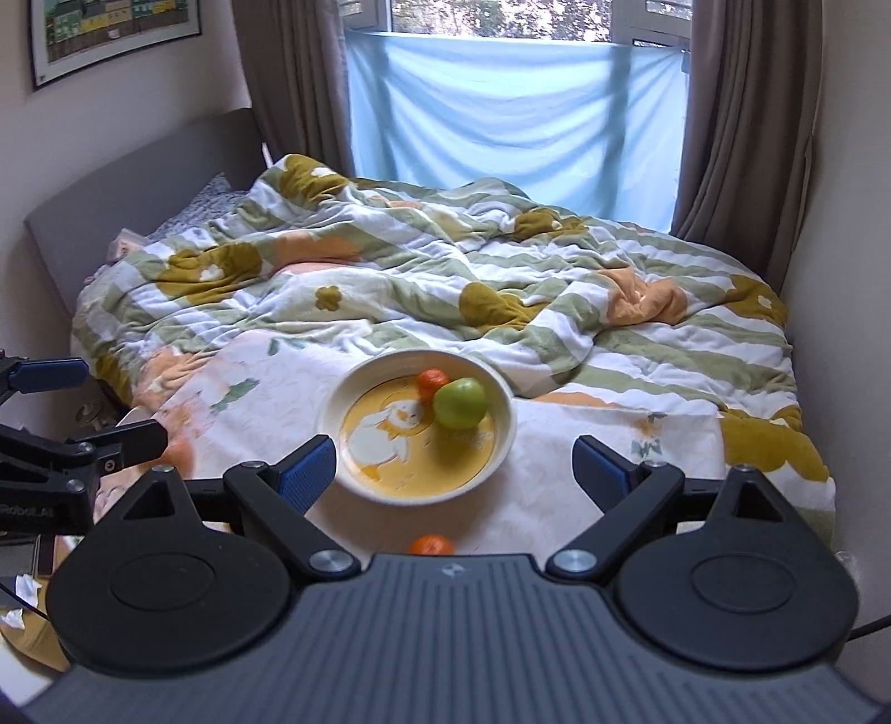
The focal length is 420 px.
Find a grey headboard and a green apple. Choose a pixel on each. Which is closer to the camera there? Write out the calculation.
Grey headboard: at (140, 189), depth ≈ 103.4 cm
Green apple: at (459, 403), depth ≈ 38.8 cm
Depths: 38.8 < 103.4
Closer: green apple
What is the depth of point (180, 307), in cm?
90.5
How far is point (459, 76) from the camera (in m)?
1.29
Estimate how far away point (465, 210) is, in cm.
118.4
